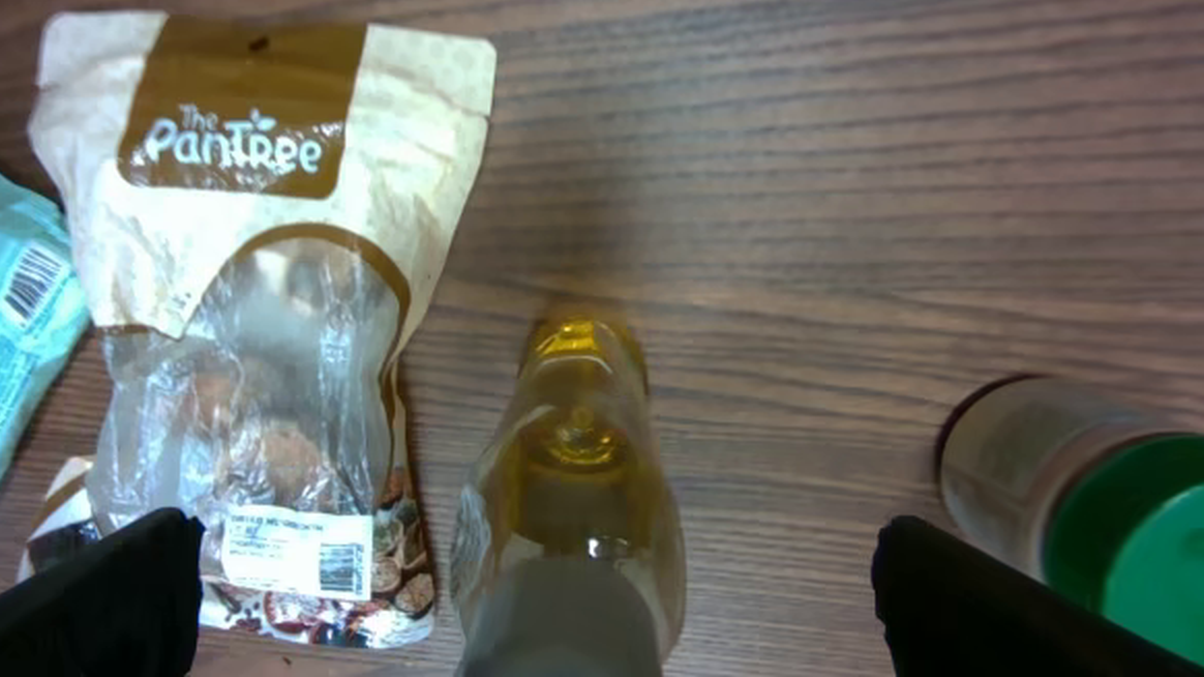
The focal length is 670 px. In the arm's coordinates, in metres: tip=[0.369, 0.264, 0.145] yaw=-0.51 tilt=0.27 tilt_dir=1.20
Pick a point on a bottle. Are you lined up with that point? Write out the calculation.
Bottle: pixel (567, 551)
Where the gripper would land: (554, 534)
Offset right in the image ≈ 0.002 m
Offset up in the image ≈ -0.003 m
Image right, in the arm's axes = (cos(yaw), sin(yaw)) = (cos(-0.51), sin(-0.51)) = (0.873, -0.488)
Image up, in the arm's axes = (-sin(yaw), cos(yaw)) = (0.488, 0.873)
Move = offset right * image right + offset up * image up = 0.002 * (0.873, -0.488) + (-0.003) * (0.488, 0.873) = (0.000, -0.004) m
New position = tip + move = (0.369, 0.264) + (0.000, -0.004) = (0.369, 0.260) m
Length of the move = sqrt(0.000^2 + (-0.004)^2) = 0.004 m
Lined up (within 0.02 m)? 0.004 < 0.02, so yes
